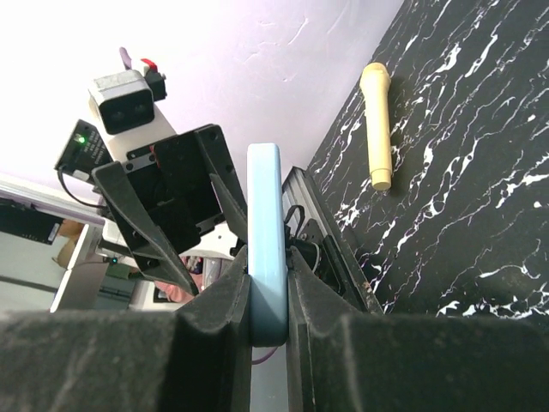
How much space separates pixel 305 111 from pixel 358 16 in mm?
212

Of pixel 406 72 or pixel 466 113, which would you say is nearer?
pixel 466 113

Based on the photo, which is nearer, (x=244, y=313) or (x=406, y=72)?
(x=244, y=313)

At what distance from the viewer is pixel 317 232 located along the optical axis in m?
0.622

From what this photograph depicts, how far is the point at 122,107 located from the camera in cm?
25.6

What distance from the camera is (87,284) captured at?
99.1 centimetres

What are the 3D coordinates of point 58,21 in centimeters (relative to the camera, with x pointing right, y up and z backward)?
(-39.7, 34.6, -61.1)

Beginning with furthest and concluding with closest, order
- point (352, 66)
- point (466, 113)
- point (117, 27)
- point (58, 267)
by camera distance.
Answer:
point (58, 267)
point (352, 66)
point (117, 27)
point (466, 113)

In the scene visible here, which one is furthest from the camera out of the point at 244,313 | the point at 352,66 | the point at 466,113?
the point at 352,66

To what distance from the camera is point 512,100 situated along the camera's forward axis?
13.46 inches

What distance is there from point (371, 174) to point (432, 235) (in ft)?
0.440

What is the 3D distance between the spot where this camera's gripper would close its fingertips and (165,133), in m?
0.192

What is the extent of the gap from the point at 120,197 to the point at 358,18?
627 millimetres

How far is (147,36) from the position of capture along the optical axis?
64.2cm

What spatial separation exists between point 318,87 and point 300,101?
49 mm

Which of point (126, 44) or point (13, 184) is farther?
point (13, 184)

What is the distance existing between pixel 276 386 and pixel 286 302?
550mm

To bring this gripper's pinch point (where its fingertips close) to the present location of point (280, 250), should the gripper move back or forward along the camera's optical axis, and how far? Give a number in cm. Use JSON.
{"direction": "back", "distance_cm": 4.2}

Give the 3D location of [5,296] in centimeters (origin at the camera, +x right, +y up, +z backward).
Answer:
(-215.3, -69.6, -265.6)

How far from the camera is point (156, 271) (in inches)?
11.12

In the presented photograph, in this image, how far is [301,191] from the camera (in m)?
0.764

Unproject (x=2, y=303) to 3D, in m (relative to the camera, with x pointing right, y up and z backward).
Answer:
(-2.143, -0.738, -2.612)

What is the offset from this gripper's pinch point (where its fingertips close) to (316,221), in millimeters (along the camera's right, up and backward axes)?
(82, -4, -497)

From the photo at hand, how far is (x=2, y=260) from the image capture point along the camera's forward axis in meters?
2.820

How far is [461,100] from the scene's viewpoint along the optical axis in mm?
407

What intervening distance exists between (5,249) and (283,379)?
3.320 metres

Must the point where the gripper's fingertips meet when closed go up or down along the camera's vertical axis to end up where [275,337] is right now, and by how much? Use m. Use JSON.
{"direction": "down", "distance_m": 0.018}
